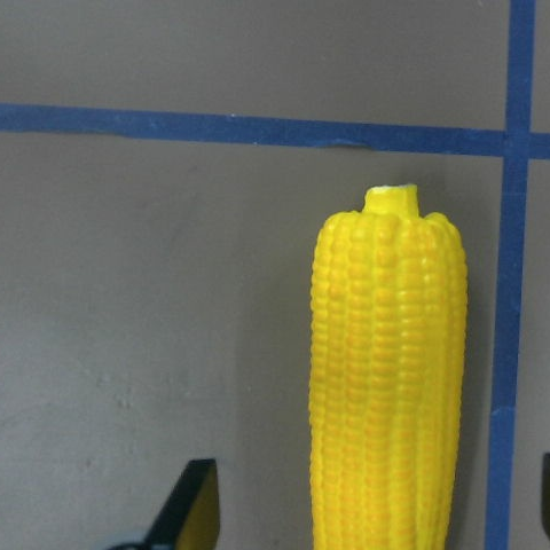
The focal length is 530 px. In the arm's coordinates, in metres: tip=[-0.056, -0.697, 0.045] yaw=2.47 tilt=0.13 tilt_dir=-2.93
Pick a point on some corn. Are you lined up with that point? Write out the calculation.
Corn: pixel (389, 269)
Going straight down, the gripper lands at: (376, 468)
Error right in the picture: about 0.004 m
Error up in the picture: about 0.059 m
Picture right, in the arm's axes = (cos(yaw), sin(yaw)) = (cos(2.47), sin(2.47)) = (-0.783, 0.622)
Picture up, in the arm's axes = (-sin(yaw), cos(yaw)) = (-0.622, -0.783)
Move = error right * picture right + error up * picture up = 0.004 * (-0.783, 0.622) + 0.059 * (-0.622, -0.783) = (-0.040, -0.044) m
Goal = tip + move = (-0.056, -0.697) + (-0.040, -0.044) = (-0.096, -0.741) m
Distance to move = sqrt((-0.040)^2 + (-0.044)^2) = 0.059 m
Lined up (within 0.02 m)? 0.059 >= 0.02, so no
